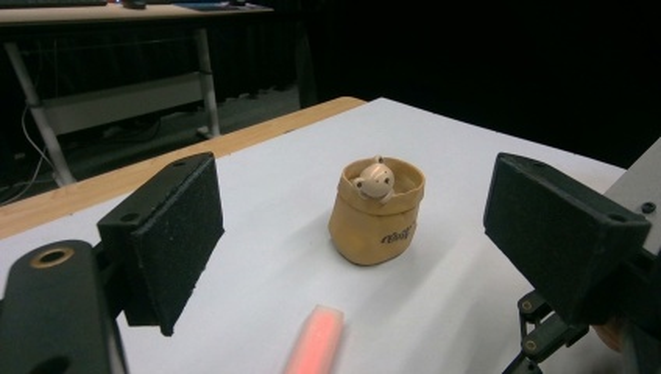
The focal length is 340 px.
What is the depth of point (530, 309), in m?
0.20
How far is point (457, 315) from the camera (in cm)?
27.9
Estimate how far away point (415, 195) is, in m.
0.30
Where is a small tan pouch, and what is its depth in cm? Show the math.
Pixel: (373, 223)
Endpoints: (336, 200), (416, 221)
Size in the image = √((416 − 336)² + (221 − 200)²) = 83 px
True size ≈ 7.6 cm
Depth = focal length × true size / size in the image = 340 × 7.6 / 83 = 31.1 cm
